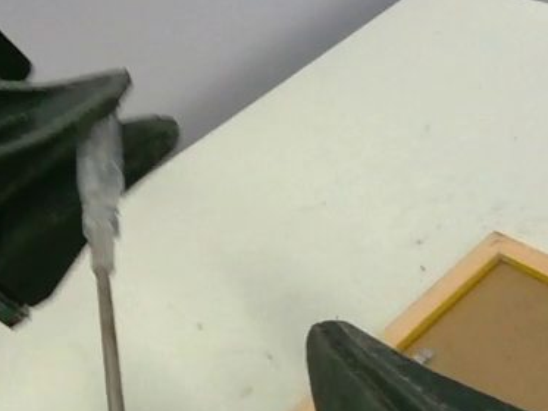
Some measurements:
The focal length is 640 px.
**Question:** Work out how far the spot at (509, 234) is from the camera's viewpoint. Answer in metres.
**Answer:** 0.493 metres

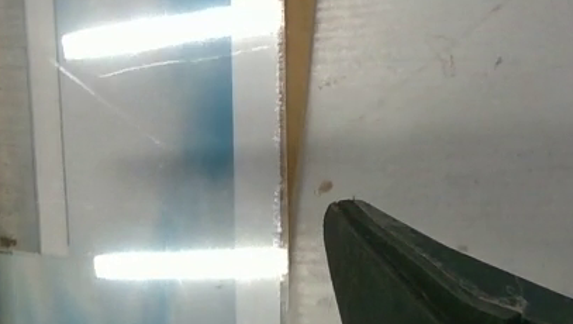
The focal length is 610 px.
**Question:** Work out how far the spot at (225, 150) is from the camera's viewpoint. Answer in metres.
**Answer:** 0.193 metres

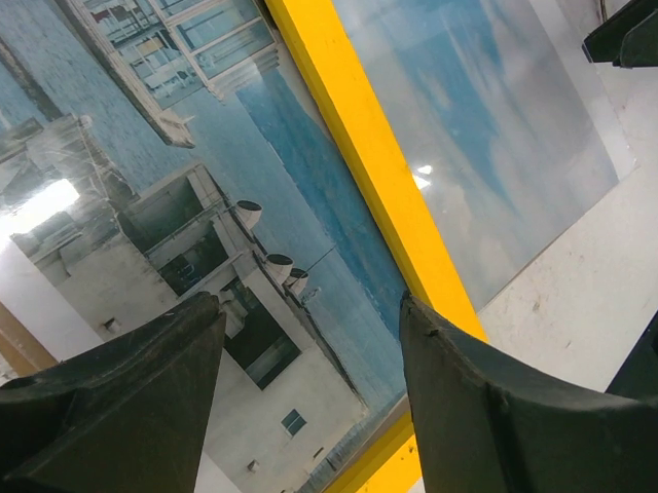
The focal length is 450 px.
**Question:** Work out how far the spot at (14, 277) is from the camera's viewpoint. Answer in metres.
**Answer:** 0.143 metres

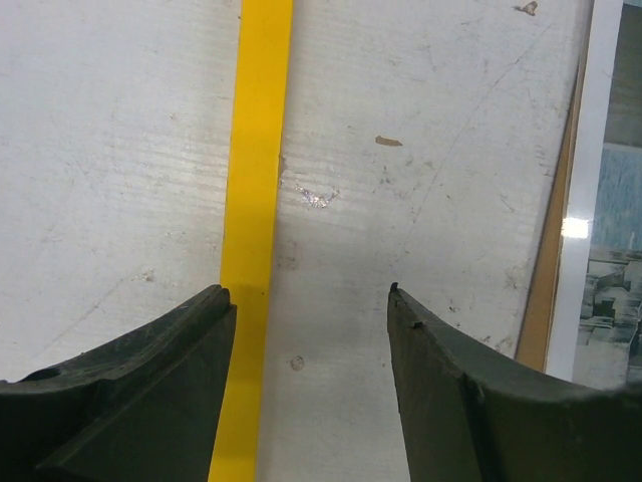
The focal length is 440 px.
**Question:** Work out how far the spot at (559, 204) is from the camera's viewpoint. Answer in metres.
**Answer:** 0.204 metres

